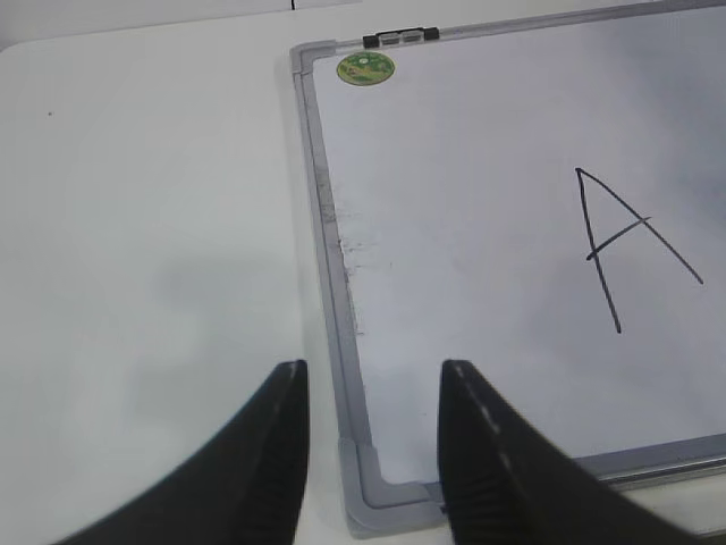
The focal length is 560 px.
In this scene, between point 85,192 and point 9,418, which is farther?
point 85,192

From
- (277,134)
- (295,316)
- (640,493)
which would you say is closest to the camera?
(640,493)

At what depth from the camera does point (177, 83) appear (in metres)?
0.55

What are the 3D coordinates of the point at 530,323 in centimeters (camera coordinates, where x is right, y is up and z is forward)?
(10.8, -4.5, 36.2)

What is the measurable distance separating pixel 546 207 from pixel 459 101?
0.14 metres

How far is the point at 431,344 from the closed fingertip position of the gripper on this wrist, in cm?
24.0

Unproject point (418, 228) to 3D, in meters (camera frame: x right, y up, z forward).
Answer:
(0.041, 0.019, 0.418)

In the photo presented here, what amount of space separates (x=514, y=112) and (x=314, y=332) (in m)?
0.27

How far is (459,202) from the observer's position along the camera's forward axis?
433 mm

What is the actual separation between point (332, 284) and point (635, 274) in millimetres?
207

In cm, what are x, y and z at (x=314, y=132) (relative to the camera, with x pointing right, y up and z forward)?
(-4.3, 10.8, 49.5)

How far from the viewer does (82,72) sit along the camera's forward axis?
22.61 inches

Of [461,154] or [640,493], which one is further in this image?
[461,154]

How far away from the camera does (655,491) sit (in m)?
0.29

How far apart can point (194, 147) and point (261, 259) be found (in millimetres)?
148

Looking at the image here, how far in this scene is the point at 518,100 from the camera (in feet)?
1.66

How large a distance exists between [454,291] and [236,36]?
393mm

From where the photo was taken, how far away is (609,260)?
0.39 meters

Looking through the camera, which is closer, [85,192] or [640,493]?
[640,493]

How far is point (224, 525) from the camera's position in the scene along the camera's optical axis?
0.06 metres

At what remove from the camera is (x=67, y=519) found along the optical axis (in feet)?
1.00

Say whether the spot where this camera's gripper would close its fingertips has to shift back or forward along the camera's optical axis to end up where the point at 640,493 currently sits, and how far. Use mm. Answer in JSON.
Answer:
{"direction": "forward", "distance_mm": 175}

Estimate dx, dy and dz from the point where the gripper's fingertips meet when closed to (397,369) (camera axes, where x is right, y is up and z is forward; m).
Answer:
(0.019, -0.036, 0.225)

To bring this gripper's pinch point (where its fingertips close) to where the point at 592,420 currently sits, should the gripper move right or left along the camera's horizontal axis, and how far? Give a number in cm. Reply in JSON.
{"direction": "right", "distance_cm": 12.8}

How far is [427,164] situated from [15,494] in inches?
14.04

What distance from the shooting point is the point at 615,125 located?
0.48 meters

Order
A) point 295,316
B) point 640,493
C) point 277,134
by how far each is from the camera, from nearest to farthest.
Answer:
point 640,493
point 295,316
point 277,134
